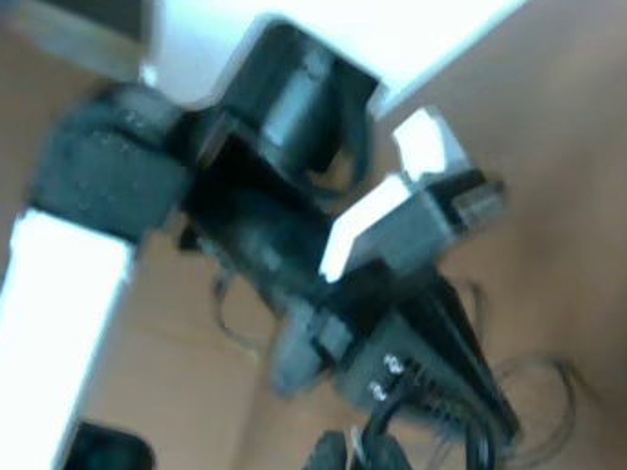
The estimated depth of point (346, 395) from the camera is 28.2 cm.
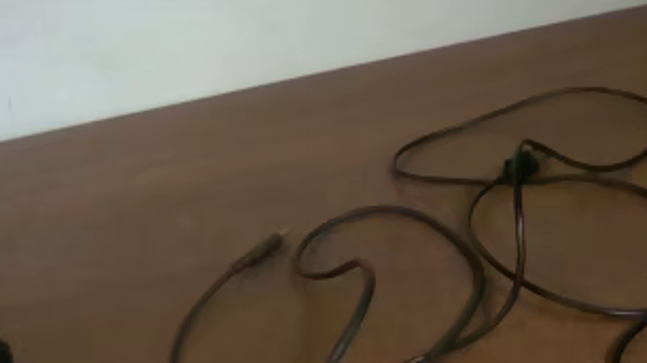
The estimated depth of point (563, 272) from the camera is 34.4 cm.
